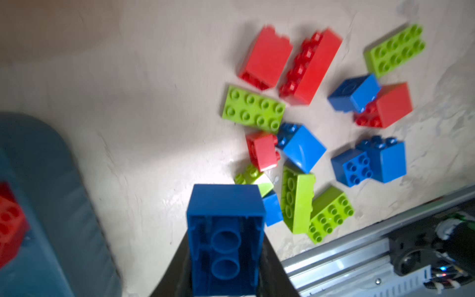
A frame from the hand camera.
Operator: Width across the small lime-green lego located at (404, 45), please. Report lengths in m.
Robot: 0.032 m
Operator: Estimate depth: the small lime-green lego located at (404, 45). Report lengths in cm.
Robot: 18.8 cm
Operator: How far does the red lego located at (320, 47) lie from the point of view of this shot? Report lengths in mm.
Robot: 158 mm
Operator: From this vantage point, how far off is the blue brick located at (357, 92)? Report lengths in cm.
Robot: 17.2 cm
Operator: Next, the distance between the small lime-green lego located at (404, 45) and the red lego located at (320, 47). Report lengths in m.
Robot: 0.117 m
